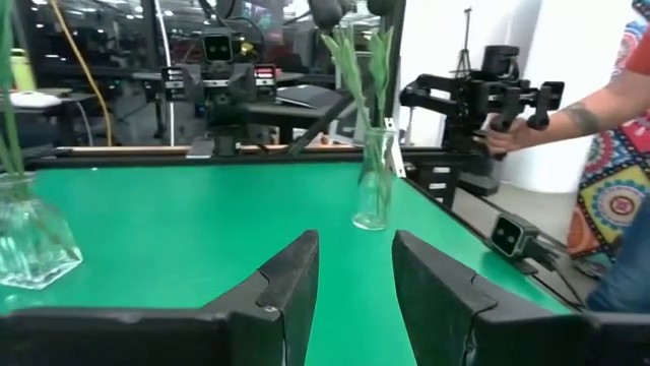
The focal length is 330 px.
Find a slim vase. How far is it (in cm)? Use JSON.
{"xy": [376, 179], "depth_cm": 48.3}
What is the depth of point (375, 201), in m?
0.50
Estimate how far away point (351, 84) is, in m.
0.43
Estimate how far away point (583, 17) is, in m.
2.48
